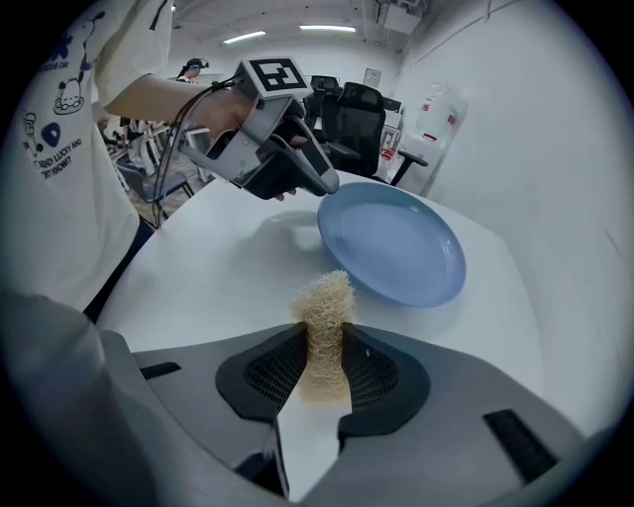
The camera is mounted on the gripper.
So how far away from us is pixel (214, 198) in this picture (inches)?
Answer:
9.9 in
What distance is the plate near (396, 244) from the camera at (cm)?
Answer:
23.1 cm
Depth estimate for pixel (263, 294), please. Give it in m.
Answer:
0.161 m
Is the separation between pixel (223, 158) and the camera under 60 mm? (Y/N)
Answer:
N
